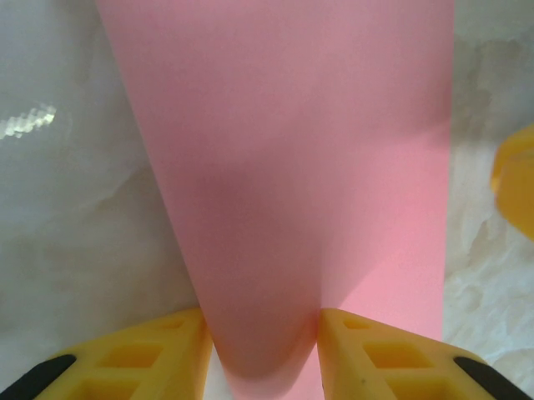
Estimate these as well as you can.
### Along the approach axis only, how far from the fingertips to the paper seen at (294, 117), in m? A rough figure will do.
0.01 meters in the pointing direction.

